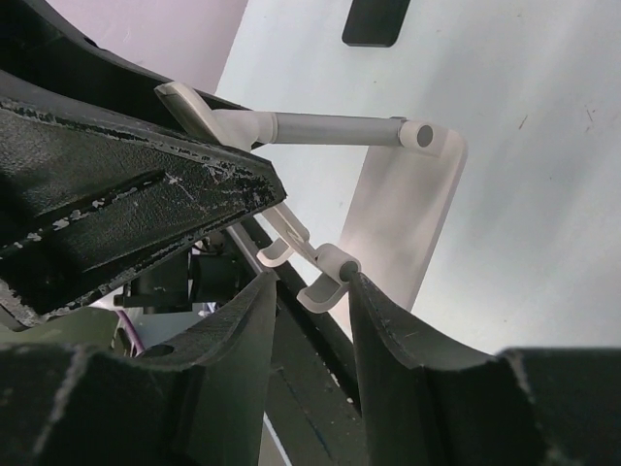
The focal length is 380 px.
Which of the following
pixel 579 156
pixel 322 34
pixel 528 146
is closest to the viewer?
pixel 579 156

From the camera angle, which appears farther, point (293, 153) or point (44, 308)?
point (293, 153)

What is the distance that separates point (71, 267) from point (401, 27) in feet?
1.143

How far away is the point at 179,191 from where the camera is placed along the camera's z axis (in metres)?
0.111

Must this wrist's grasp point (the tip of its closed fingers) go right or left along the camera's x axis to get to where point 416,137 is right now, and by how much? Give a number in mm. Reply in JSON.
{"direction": "right", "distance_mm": 44}

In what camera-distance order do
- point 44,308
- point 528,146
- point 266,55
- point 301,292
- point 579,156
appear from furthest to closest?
point 266,55 → point 528,146 → point 579,156 → point 301,292 → point 44,308

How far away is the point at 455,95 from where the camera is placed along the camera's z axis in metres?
0.305

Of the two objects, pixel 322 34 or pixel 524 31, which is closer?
pixel 524 31

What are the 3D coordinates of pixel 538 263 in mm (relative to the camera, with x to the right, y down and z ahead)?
(149, 18, 251)

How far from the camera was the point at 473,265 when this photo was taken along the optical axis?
28.4 cm

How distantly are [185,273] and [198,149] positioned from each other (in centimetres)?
34.4

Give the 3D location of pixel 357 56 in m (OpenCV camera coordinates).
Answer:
(0.044, -0.185, 0.390)

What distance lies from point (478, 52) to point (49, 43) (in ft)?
0.926

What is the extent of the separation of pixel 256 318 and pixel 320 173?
32.9 centimetres

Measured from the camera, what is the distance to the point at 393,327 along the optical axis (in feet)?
0.292

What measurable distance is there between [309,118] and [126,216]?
7.7 centimetres

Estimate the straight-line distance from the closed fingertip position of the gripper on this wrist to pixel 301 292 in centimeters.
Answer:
1.0

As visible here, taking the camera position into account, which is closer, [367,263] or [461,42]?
[367,263]

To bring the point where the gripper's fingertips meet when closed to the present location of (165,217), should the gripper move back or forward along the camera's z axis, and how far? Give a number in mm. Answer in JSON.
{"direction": "back", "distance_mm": 35}

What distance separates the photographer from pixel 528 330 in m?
0.252

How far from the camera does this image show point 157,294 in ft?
1.342

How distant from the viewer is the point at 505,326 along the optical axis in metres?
0.264

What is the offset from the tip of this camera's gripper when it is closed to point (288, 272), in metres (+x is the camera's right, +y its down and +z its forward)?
(-0.030, 0.026, 0.301)

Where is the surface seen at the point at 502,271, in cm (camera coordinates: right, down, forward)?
(13.3, 2.5, 26.8)

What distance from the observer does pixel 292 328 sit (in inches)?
16.73

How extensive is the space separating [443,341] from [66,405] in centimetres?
6.9

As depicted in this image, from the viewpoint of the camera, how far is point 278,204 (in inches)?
5.05
